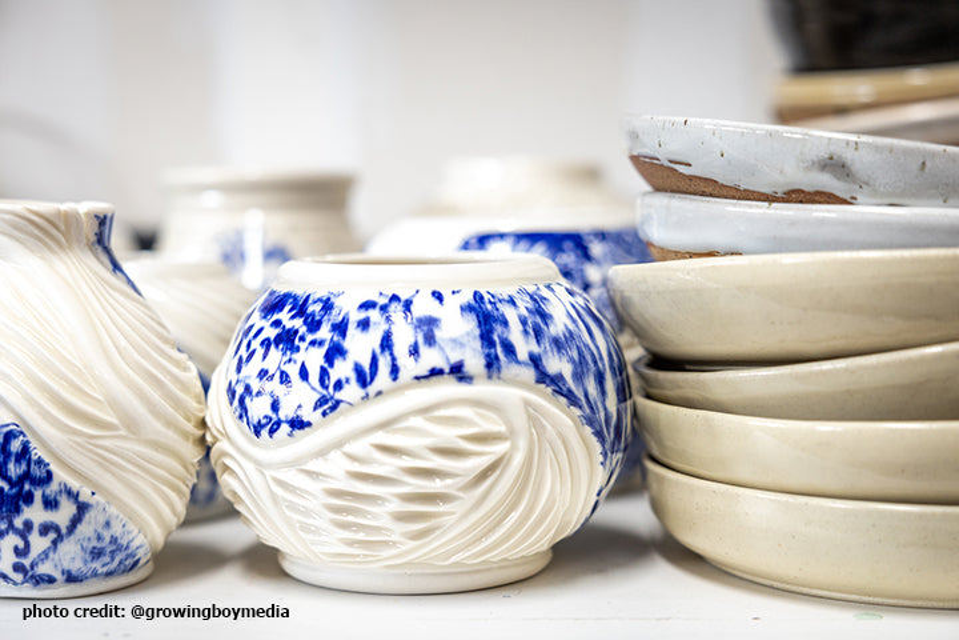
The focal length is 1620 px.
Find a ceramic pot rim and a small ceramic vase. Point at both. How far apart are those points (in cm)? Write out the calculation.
Ceramic pot rim: at (417, 271), depth ≈ 51.1 cm
Small ceramic vase: at (420, 418), depth ≈ 49.2 cm
Difference in the image plane ≈ 4.5 cm
Depth difference = 51.1 - 49.2 = 1.9 cm
Distance = sqrt(difference in the image plane^2 + depth difference^2) = sqrt(4.5^2 + 1.9^2) = 4.9 cm
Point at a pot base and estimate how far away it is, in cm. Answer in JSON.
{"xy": [417, 576], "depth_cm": 51.6}
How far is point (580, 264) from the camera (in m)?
0.63
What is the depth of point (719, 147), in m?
0.53
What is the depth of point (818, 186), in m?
0.52
